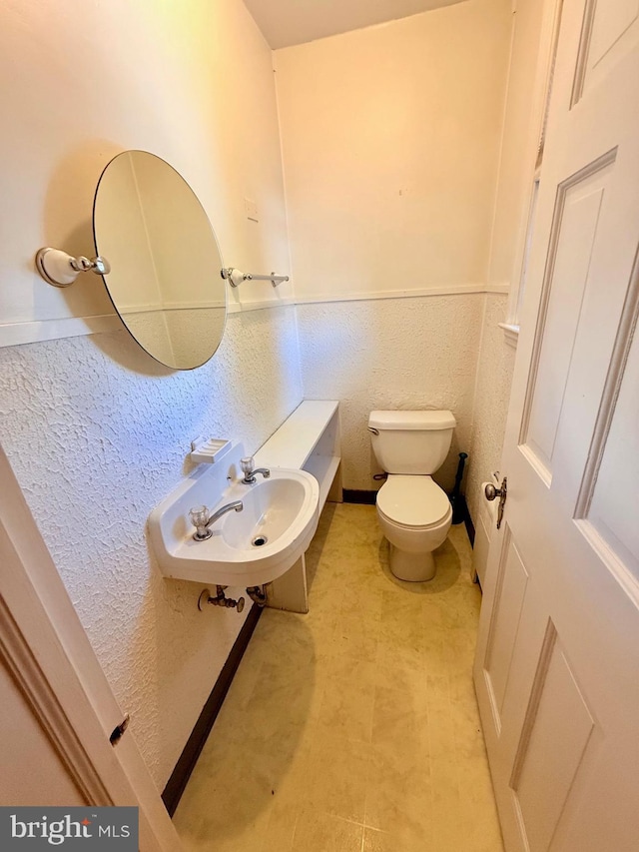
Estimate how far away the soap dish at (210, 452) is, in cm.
106.3
